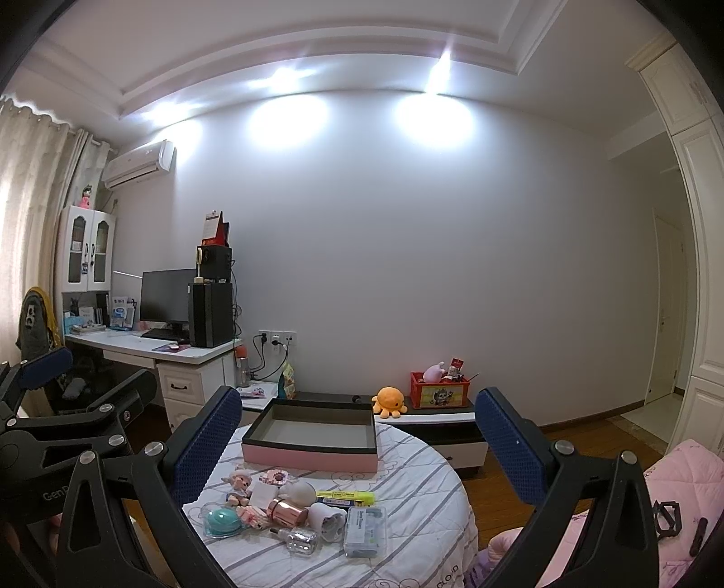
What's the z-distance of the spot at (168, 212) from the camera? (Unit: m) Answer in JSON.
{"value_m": 1.71}
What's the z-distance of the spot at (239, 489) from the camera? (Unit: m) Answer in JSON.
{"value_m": 0.36}
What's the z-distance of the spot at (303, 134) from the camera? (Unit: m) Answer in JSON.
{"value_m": 1.63}
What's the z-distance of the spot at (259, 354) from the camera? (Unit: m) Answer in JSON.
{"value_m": 1.72}
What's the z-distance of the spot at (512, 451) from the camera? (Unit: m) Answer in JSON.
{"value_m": 0.08}
